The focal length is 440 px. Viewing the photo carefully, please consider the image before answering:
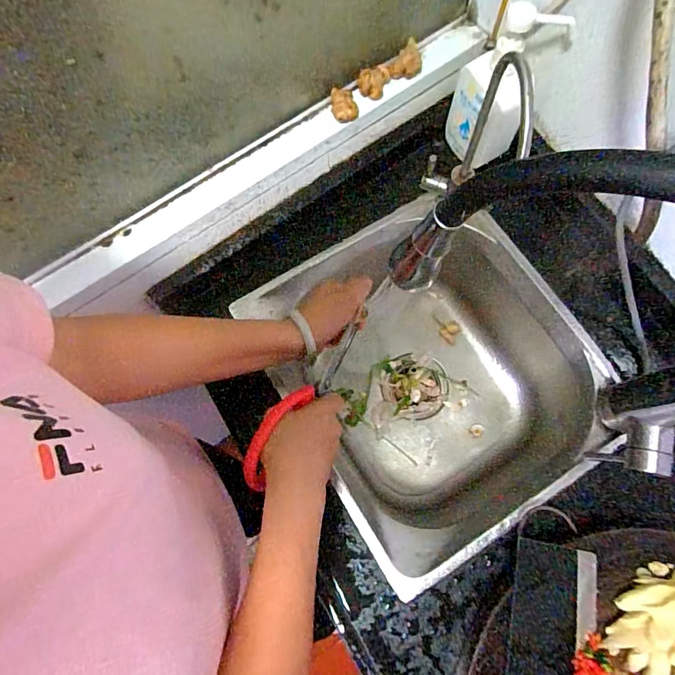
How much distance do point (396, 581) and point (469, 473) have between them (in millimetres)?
242

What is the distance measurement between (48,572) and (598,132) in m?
0.67

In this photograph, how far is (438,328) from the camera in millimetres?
731

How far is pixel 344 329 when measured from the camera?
48.5cm

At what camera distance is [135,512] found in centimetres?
24.2

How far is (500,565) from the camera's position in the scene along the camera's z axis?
464 millimetres

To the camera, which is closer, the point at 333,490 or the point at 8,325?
the point at 8,325

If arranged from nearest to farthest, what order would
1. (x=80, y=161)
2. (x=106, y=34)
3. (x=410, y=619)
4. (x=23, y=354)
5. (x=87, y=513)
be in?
1. (x=87, y=513)
2. (x=23, y=354)
3. (x=106, y=34)
4. (x=80, y=161)
5. (x=410, y=619)

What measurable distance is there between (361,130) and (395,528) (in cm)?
48.2

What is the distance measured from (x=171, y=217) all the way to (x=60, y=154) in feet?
0.44

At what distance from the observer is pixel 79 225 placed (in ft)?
1.48

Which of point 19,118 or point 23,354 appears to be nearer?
point 23,354

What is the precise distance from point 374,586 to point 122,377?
33.8 cm

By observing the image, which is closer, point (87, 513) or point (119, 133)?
point (87, 513)

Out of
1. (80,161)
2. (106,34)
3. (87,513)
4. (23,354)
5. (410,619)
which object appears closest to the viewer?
(87,513)

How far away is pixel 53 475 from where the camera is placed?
0.22 meters

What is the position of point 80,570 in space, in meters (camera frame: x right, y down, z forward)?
(-0.119, 0.108, 0.204)

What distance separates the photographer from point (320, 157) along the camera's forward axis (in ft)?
1.75

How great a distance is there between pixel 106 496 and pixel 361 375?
504 millimetres

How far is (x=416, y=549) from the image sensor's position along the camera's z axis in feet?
1.59

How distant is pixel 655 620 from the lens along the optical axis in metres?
0.39

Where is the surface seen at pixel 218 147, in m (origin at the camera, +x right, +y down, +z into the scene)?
(-0.130, -0.208, 0.484)

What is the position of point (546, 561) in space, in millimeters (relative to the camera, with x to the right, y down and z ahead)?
(219, 235, 447)
